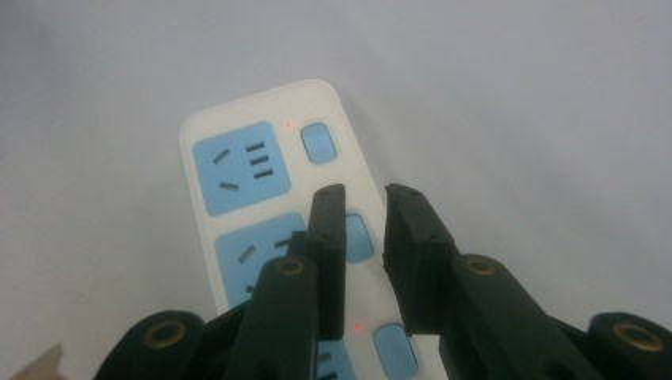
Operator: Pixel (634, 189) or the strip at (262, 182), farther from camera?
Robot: Farther: pixel (634, 189)
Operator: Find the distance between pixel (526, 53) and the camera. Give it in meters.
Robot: Looks like 0.196 metres.
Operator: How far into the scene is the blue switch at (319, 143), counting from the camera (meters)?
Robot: It's roughly 0.145 metres from the lens.
